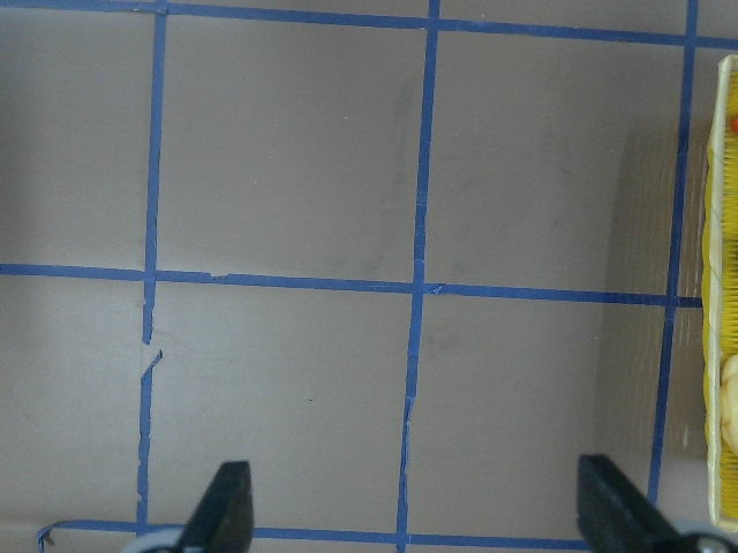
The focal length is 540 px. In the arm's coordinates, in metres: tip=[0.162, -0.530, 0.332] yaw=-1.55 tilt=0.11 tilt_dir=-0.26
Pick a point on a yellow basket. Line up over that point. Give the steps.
Yellow basket: at (721, 195)
Where the gripper would land: (377, 342)
Offset right in the picture ≈ 0.275 m
Offset up in the picture ≈ 0.118 m
Picture right, in the arm's axes = (cos(yaw), sin(yaw)) = (cos(-1.55), sin(-1.55)) = (0.021, -1.000)
Picture up, in the arm's axes = (-sin(yaw), cos(yaw)) = (1.000, 0.021)
Move = offset right × picture right + offset up × picture up = 0.275 × (0.021, -1.000) + 0.118 × (1.000, 0.021) = (0.124, -0.273) m
New position = tip + move = (0.162, -0.530) + (0.124, -0.273) = (0.286, -0.803) m
Length of the move = √(0.124² + (-0.273)²) = 0.300 m
Already lined up (within 0.02 m)? 0.300 ≥ 0.02, so no
